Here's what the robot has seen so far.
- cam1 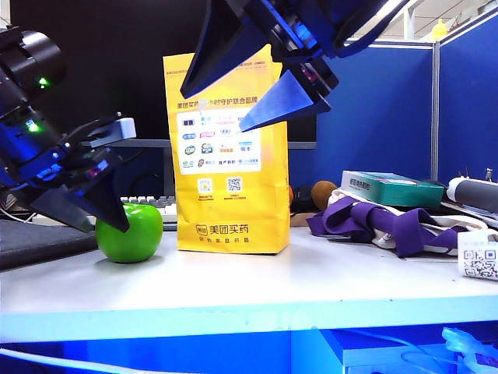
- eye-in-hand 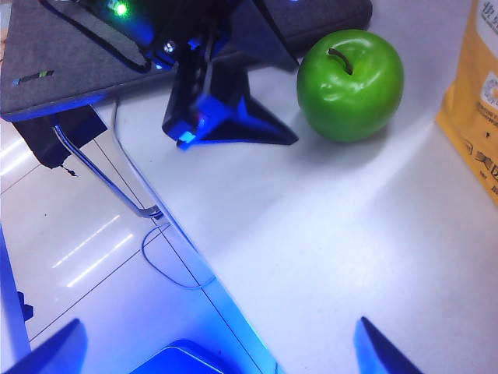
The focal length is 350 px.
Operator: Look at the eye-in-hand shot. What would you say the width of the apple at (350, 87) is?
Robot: 76 mm
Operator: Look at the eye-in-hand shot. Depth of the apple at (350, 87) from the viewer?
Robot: 248 mm
